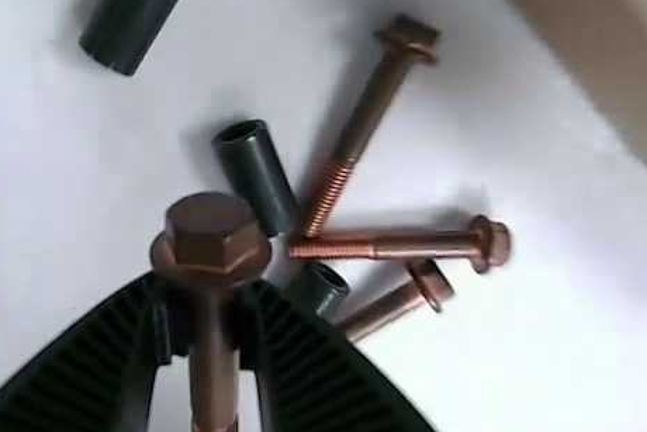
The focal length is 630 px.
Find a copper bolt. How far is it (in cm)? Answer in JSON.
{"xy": [484, 239], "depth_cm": 21.4}
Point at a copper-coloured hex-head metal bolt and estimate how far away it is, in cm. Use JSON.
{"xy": [213, 249], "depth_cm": 11.8}
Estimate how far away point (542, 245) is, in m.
0.23
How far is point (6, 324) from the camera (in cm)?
22.2
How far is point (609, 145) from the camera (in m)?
0.22
